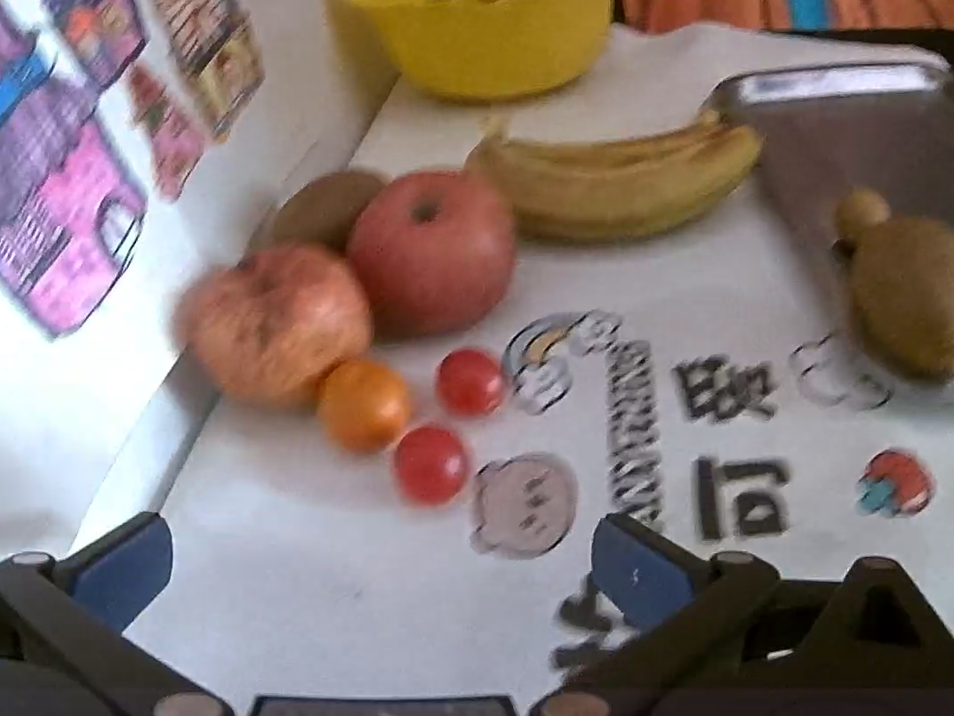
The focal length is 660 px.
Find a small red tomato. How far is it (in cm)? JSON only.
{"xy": [429, 458], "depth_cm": 20.6}
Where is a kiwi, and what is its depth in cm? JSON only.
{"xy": [321, 213], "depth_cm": 28.9}
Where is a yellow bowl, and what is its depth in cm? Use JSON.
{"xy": [518, 44], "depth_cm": 38.9}
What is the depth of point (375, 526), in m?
0.213
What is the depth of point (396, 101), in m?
0.499
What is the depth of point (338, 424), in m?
0.229
